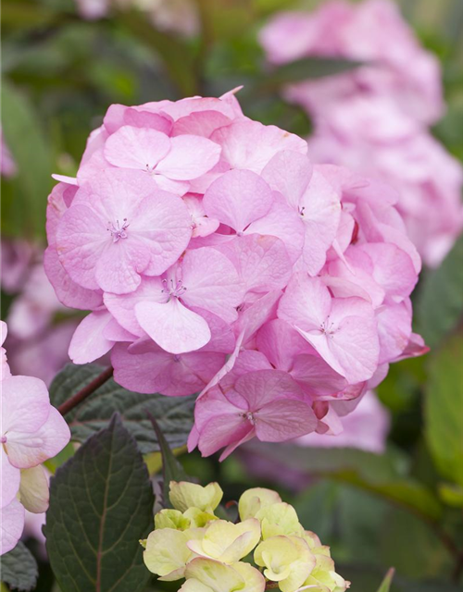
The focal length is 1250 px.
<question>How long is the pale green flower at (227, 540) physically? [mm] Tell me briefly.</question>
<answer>About 23 mm.</answer>
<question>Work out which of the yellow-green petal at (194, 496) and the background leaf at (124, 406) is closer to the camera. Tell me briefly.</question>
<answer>Closer: the yellow-green petal</answer>
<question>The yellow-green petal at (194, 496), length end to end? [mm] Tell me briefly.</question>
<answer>Probably 18 mm.</answer>
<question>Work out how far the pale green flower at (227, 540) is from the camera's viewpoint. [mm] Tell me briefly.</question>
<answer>412 mm, roughly.</answer>
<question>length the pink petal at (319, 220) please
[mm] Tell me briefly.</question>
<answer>37 mm, roughly.</answer>
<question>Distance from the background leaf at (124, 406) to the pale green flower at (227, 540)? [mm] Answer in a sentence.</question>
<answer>My estimate is 111 mm.</answer>
